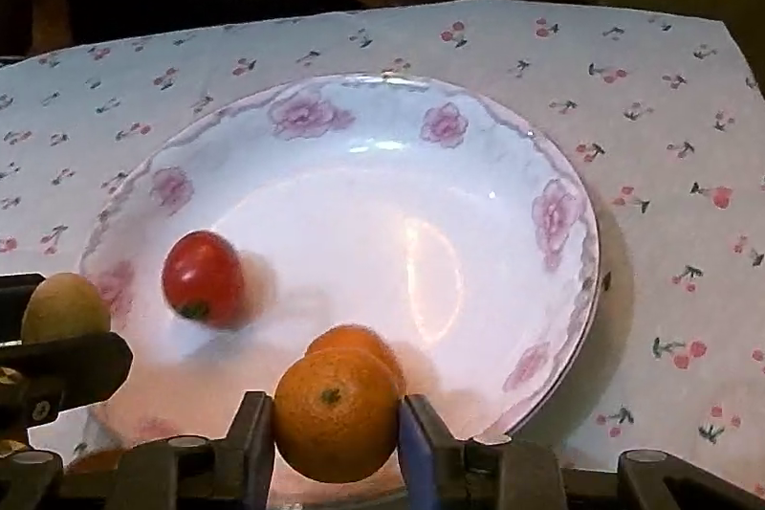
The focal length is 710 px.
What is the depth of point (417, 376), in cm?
21.9
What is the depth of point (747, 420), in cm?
19.1
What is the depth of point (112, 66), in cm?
38.7
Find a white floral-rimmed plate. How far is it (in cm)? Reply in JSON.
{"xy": [408, 210], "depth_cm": 26.4}
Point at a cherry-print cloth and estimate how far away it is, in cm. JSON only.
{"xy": [716, 357], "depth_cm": 20.8}
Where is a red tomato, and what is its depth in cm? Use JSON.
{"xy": [201, 275], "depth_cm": 23.3}
